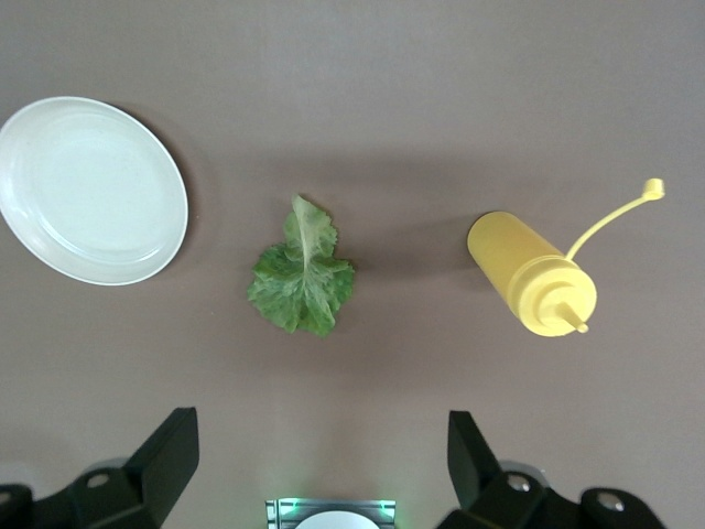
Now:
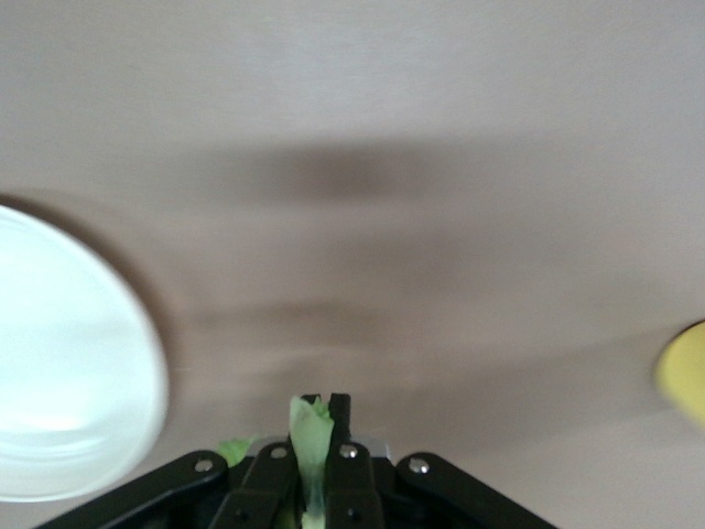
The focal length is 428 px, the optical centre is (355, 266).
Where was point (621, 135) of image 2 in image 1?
[438, 101]
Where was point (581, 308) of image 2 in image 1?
[420, 198]
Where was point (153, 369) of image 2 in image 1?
[180, 212]
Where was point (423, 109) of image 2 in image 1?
[334, 78]
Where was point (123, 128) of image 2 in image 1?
[177, 74]
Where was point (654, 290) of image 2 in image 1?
[460, 192]
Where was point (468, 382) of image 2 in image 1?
[358, 239]
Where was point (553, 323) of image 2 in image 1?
[405, 206]
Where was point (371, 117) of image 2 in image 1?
[308, 80]
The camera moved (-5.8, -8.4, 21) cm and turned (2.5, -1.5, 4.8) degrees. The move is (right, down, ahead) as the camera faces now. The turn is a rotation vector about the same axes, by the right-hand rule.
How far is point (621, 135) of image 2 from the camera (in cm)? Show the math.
Same point in image 1: (438, 101)
Lens distortion: small
Without the rotation = (438, 101) rotated by (-2.5, 1.5, -4.8) degrees = (435, 115)
Parallax in x = 435 - 621 = -186 px
Pixels from centre = 435 - 355 = 80 px
Depth = (focal length × move right - pixels from centre × move ahead) / parallax = (428 × (-5.8) - 80 × 21) / (-186) = (-2482.4 - 1680) / (-186) = -4162.4 / (-186) = 22.4 cm
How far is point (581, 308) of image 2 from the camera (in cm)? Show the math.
Same point in image 1: (420, 198)
Lens distortion: small
Without the rotation = (420, 198) rotated by (-2.5, 1.5, -4.8) degrees = (426, 211)
Parallax in x = 426 - 581 = -155 px
Pixels from centre = 426 - 355 = 71 px
Depth = (focal length × move right - pixels from centre × move ahead) / parallax = (428 × (-5.8) - 71 × 21) / (-155) = (-2482.4 - 1491) / (-155) = -3973.4 / (-155) = 25.6 cm
